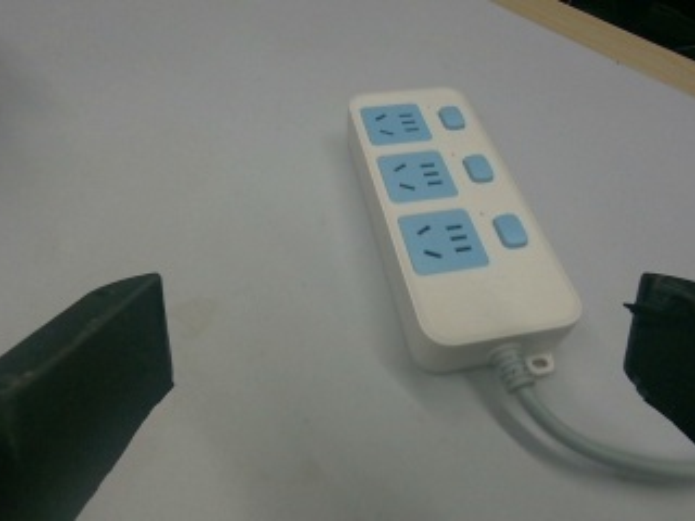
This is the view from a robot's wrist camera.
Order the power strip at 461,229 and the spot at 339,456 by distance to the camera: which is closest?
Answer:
It's the spot at 339,456.
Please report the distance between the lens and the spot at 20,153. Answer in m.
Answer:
About 0.283 m.
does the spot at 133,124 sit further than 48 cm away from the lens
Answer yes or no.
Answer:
No
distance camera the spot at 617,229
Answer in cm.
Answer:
Its depth is about 25.7 cm.
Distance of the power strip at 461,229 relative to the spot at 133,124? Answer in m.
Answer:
0.219 m
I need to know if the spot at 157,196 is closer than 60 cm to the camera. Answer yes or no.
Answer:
Yes
